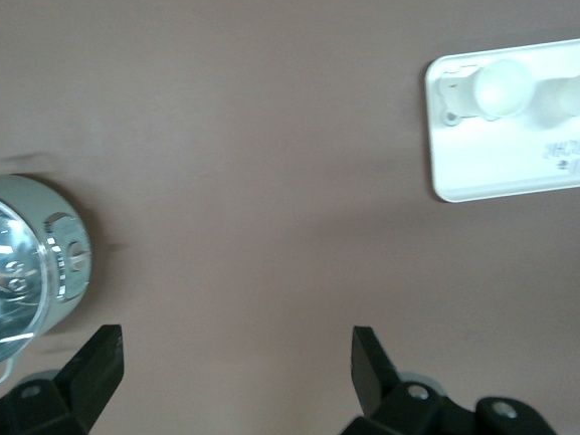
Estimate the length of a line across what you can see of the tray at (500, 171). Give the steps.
Physical size: about 22.2 cm
Opposite edges: (498, 49), (516, 194)
Apparent size = sqrt((516 - 498)^2 + (194 - 49)^2) = 146 px
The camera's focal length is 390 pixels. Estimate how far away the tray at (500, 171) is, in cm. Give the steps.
Distance = focal length * physical size / apparent size = 390 * 22.2 / 146 = 59.3 cm
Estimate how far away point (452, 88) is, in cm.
58.7
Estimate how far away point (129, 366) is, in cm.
64.4
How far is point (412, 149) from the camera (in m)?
0.601
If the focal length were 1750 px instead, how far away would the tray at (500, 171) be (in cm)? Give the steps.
Distance = focal length * physical size / apparent size = 1750 * 22.2 / 146 = 266.1 cm
